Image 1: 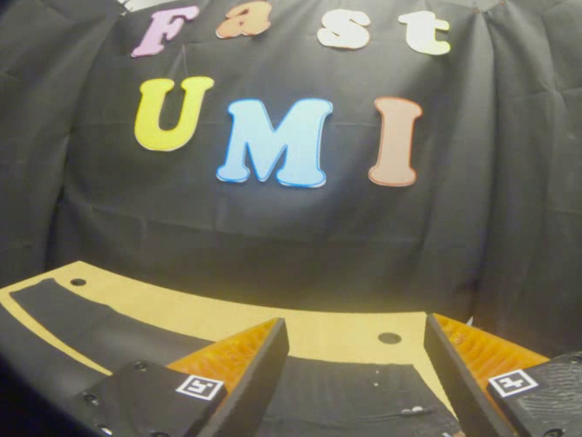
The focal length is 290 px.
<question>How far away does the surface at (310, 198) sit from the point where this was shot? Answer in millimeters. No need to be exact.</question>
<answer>About 839mm.</answer>
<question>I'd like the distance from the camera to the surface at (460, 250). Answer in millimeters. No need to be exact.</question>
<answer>About 771mm.</answer>
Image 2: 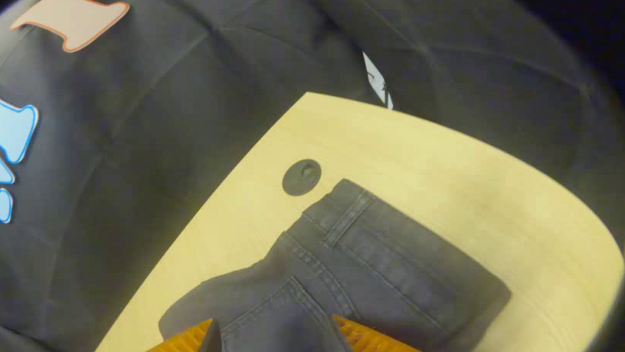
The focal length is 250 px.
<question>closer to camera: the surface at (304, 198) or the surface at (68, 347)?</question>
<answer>The surface at (304, 198).</answer>
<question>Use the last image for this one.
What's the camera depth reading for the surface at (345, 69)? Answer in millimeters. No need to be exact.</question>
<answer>About 617mm.</answer>
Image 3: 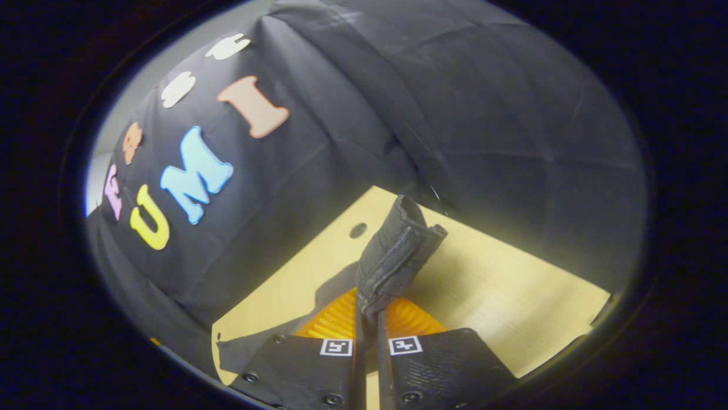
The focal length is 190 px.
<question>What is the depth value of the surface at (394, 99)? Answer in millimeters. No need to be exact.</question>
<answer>About 521mm.</answer>
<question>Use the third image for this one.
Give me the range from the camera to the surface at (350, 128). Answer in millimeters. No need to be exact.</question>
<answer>About 671mm.</answer>
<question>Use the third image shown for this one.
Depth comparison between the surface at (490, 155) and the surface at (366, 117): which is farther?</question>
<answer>The surface at (366, 117).</answer>
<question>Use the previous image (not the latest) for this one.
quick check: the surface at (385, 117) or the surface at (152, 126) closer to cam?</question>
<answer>The surface at (385, 117).</answer>
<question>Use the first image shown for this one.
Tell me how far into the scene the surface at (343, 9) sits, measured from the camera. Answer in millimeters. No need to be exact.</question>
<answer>About 781mm.</answer>
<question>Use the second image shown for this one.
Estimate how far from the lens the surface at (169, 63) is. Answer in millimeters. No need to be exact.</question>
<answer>About 405mm.</answer>
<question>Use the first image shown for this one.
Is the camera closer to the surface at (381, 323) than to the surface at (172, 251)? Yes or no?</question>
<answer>Yes.</answer>
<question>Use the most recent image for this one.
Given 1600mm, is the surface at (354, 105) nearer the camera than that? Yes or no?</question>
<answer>Yes.</answer>
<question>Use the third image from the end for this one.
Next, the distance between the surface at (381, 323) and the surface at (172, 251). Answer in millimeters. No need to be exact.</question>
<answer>About 731mm.</answer>
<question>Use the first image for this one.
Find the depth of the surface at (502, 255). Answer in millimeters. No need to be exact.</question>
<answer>About 661mm.</answer>
